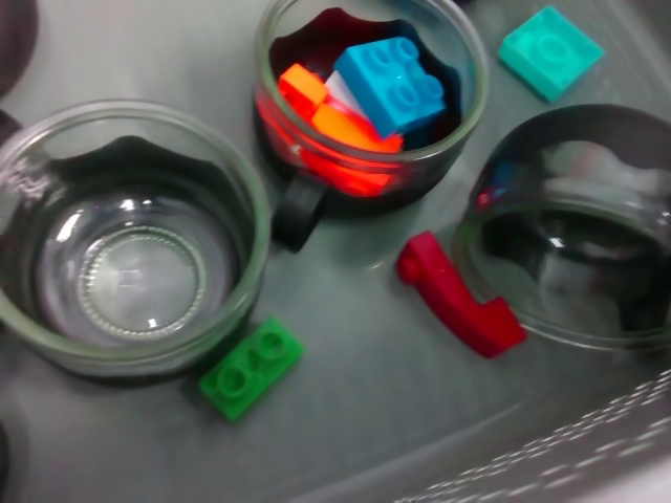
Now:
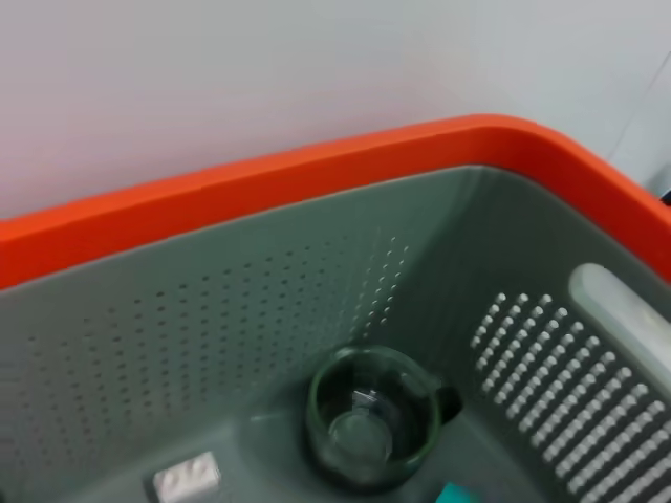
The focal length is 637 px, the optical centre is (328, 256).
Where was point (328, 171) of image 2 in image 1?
out of view
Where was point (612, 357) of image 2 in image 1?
out of view
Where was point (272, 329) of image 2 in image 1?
out of view
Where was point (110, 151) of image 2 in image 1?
out of view
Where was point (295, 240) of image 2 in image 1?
out of view
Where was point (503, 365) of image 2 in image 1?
out of view
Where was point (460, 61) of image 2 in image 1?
out of view
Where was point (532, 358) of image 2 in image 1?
out of view
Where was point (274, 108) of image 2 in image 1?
out of view
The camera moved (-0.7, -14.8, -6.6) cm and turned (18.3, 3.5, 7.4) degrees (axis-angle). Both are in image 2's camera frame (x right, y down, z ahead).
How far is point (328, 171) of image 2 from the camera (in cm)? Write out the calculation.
Match in image 1: out of view, so can't triangulate
Depth ≈ 26.6 cm
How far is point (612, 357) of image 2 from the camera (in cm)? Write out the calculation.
Match in image 1: out of view, so can't triangulate
Depth ≈ 30.6 cm
